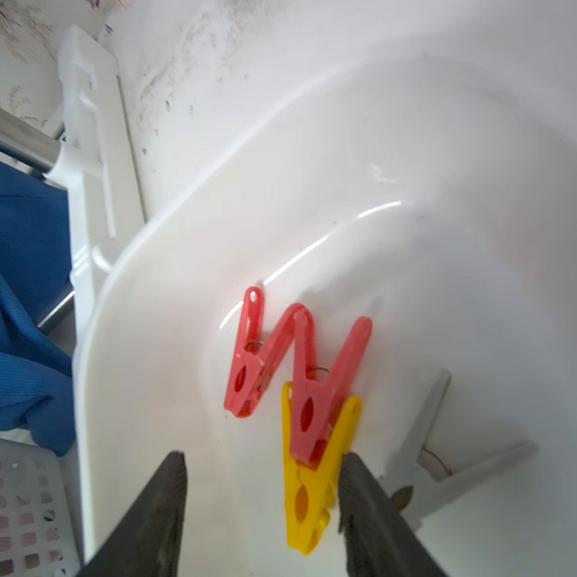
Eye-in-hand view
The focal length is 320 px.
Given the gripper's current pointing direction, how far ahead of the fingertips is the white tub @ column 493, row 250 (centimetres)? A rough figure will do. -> 4 cm
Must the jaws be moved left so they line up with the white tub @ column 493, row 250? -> No
